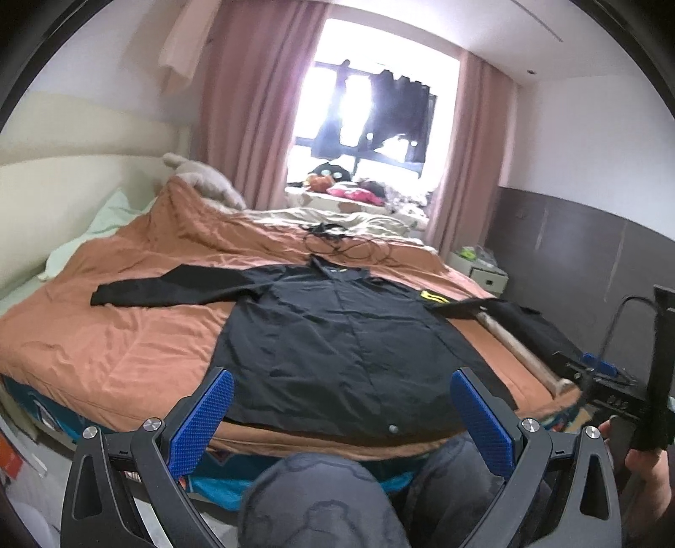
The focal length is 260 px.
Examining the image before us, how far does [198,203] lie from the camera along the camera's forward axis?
1.015m

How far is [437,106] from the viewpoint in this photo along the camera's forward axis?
1648 mm

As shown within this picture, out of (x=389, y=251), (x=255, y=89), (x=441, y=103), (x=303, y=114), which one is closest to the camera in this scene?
(x=389, y=251)

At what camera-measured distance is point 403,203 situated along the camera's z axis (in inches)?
78.09

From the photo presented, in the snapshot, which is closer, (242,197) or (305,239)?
(305,239)

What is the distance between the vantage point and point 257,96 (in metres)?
1.349

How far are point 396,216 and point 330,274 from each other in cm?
88.6

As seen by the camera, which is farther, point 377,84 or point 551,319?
point 377,84

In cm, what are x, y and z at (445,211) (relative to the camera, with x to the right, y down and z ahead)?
(84.8, -65.6, 188.3)

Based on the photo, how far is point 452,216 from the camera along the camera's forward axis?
6.229ft

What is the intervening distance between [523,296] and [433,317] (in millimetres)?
1664

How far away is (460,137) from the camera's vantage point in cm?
162.3

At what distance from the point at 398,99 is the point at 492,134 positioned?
888 millimetres

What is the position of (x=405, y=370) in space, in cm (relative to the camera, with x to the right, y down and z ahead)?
(11.3, 13.2, 41.9)

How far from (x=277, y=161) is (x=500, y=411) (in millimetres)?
1888

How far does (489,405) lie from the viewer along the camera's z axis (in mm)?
77

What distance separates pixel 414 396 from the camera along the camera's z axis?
360 millimetres

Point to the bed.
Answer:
(127, 337)
